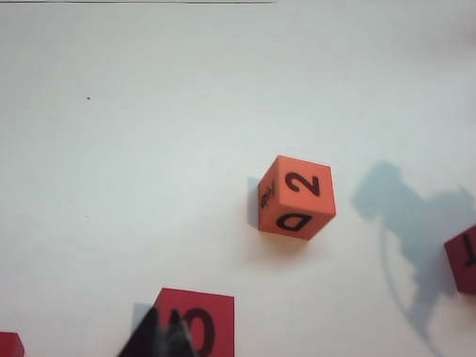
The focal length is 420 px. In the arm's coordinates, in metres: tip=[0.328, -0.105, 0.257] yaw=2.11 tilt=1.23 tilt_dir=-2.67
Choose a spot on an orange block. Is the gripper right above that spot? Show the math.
Orange block: pixel (296, 201)
Going straight down, the gripper lands: below the picture
Offset right in the picture: about 0.120 m
Offset up in the picture: about 0.168 m
Picture right, in the arm's axes = (cos(yaw), sin(yaw)) = (cos(2.11), sin(2.11)) = (-0.513, 0.858)
Picture up, in the arm's axes = (-sin(yaw), cos(yaw)) = (-0.858, -0.513)
Move = offset right * picture right + offset up * picture up = 0.120 * (-0.513, 0.858) + 0.168 * (-0.858, -0.513) = (-0.206, 0.017) m
Target = tip + move = (0.328, -0.105) + (-0.206, 0.017) = (0.122, -0.088) m
Distance to move = sqrt((-0.206)^2 + 0.017^2) = 0.207 m
Lined up (within 0.02 m)? 0.207 >= 0.02, so no
